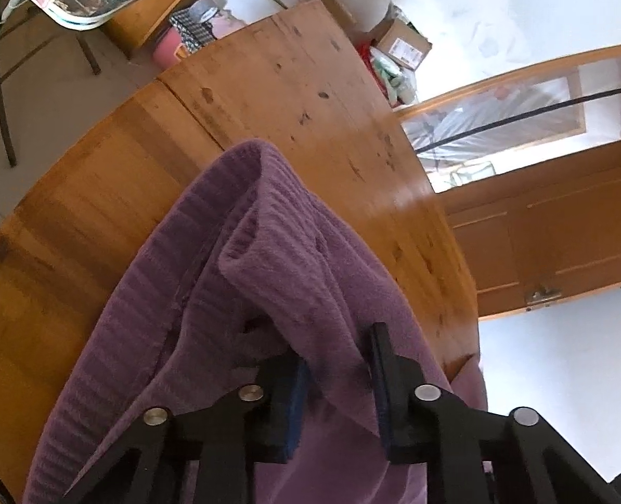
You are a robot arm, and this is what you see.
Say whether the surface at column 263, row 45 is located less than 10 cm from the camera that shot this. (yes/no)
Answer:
No.
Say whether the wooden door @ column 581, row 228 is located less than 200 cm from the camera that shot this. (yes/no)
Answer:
Yes.
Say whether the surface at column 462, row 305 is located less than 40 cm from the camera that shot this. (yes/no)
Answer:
No.
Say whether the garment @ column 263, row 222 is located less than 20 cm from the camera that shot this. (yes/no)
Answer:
Yes.
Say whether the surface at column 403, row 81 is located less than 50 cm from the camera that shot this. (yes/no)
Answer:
No.
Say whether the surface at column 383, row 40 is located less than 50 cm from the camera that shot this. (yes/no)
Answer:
No.
